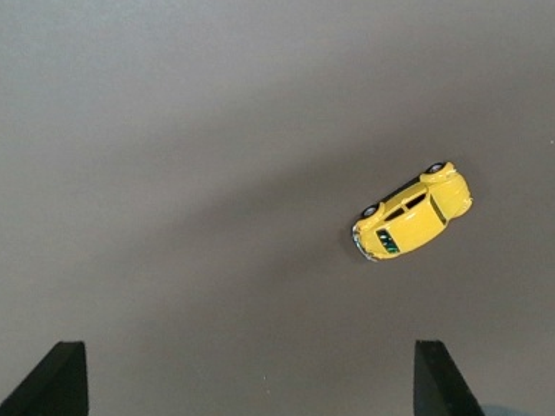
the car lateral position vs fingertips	Right 4.5 inches.
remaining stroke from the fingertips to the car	11.8 inches.
